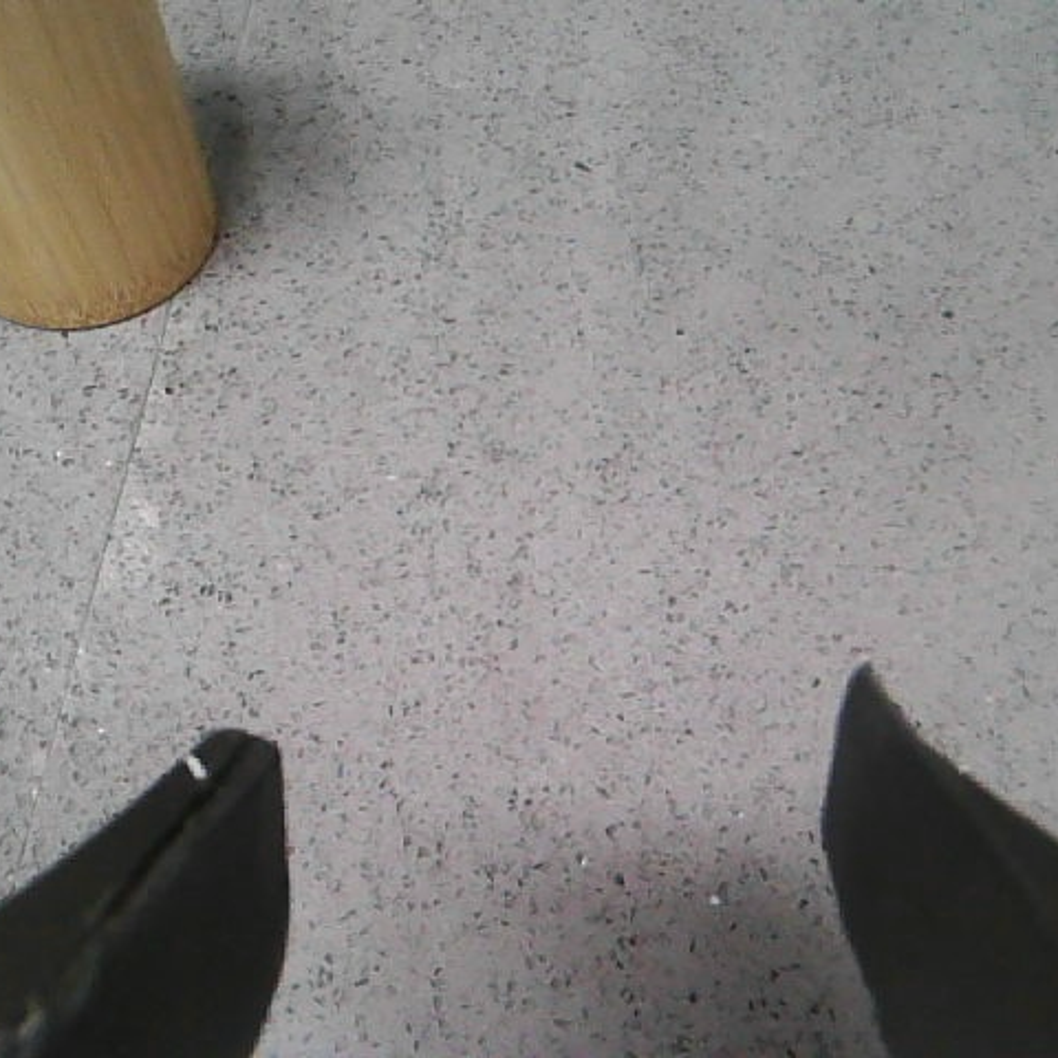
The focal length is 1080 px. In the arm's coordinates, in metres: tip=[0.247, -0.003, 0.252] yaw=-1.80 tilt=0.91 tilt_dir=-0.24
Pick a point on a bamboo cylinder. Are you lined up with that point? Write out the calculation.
Bamboo cylinder: pixel (29, 146)
Going straight down, the gripper lands at: (554, 994)
Gap right in the image ≈ -0.122 m
Gap up in the image ≈ 0.181 m
Image right, in the arm's axes = (cos(yaw), sin(yaw)) = (cos(-1.80), sin(-1.80)) = (-0.227, -0.974)
Image up, in the arm's axes = (-sin(yaw), cos(yaw)) = (0.974, -0.227)
Move = gap right * image right + gap up * image up = -0.122 * (-0.227, -0.974) + 0.181 * (0.974, -0.227) = (0.204, 0.078) m
Goal = tip + move = (0.247, -0.003) + (0.204, 0.078) = (0.451, 0.075) m
Distance to move = sqrt(0.204^2 + 0.078^2) = 0.218 m
Lined up (within 0.02 m)? 0.218 >= 0.02, so no
